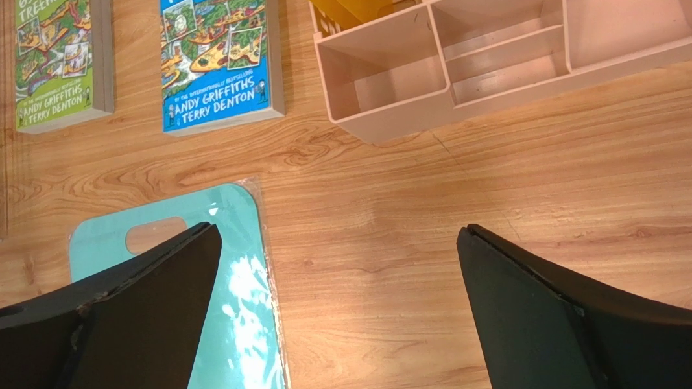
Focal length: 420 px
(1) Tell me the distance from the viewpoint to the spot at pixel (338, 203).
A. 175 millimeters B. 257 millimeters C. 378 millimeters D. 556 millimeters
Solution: C
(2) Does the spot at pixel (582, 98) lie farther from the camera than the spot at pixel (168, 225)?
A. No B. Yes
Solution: A
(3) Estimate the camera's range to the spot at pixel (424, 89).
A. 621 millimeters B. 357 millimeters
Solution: B
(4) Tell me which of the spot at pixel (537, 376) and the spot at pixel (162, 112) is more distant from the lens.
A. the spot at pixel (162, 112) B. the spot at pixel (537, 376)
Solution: A
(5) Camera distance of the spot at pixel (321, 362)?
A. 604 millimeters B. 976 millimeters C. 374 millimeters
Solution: C
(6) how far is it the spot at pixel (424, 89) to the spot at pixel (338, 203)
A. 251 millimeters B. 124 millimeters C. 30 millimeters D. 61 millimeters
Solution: B
